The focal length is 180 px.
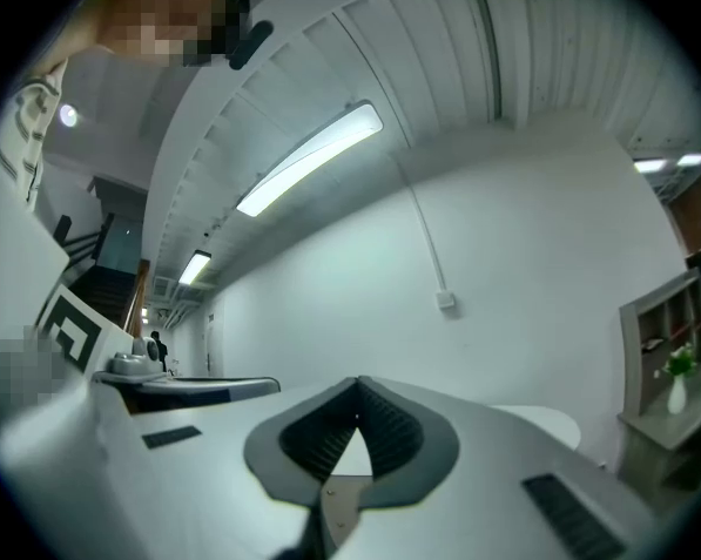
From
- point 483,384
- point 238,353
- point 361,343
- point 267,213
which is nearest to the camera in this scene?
point 483,384

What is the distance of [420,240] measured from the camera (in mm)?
1280

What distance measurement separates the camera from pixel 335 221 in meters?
1.821

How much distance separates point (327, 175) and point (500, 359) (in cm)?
193.4

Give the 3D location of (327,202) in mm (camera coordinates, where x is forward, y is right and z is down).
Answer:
(1906, -267, -873)

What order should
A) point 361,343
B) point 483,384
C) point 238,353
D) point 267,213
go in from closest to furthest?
point 483,384 < point 361,343 < point 267,213 < point 238,353

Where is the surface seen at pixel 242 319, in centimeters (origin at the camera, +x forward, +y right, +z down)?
(252.7, -170.8, 61.6)

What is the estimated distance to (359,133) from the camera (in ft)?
2.868

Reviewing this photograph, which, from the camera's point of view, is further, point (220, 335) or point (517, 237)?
point (220, 335)

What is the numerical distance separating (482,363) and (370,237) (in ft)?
4.207

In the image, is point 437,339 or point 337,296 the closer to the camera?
point 437,339

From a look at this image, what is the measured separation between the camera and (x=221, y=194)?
1364 millimetres

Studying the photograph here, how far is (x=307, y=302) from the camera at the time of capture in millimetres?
1800

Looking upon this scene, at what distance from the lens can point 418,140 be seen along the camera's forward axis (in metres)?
1.189

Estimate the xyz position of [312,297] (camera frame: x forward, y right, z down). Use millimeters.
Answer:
(1769, -382, 177)

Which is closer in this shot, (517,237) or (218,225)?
(517,237)

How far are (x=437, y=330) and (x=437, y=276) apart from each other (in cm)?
37.4

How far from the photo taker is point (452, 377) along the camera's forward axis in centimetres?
95.5

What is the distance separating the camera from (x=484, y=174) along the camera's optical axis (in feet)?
3.520

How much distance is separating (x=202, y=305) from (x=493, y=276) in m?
5.221

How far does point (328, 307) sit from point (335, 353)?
43.3 cm

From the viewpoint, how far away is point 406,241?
4.407ft

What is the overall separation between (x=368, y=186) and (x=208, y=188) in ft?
4.926
